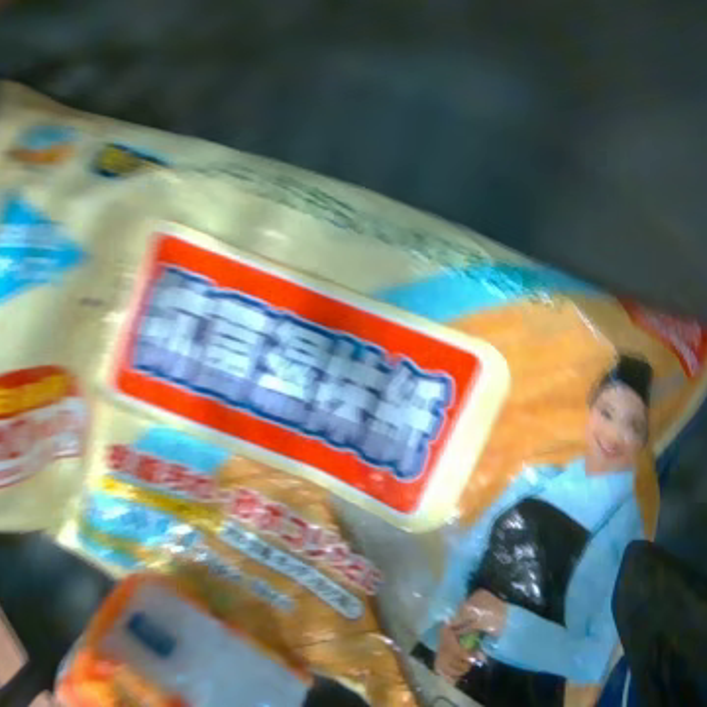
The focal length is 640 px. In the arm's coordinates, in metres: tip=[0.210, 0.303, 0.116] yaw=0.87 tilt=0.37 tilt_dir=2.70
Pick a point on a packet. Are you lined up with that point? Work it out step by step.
Packet: at (199, 297)
Going straight down, the gripper lands at: (325, 468)
Error right in the picture ~ -0.031 m
Error up in the picture ~ 0.042 m
Picture right, in the arm's axes = (cos(yaw), sin(yaw)) = (cos(0.87), sin(0.87)) = (0.645, 0.764)
Picture up, in the arm's axes = (-sin(yaw), cos(yaw)) = (-0.764, 0.645)
Move = error right * picture right + error up * picture up = -0.031 * (0.645, 0.764) + 0.042 * (-0.764, 0.645) = (-0.052, 0.003) m
New position = tip + move = (0.210, 0.303) + (-0.052, 0.003) = (0.158, 0.306) m
Distance to move = sqrt((-0.052)**2 + 0.003**2) = 0.052 m
Lined up (within 0.02 m)? 0.052 >= 0.02, so no
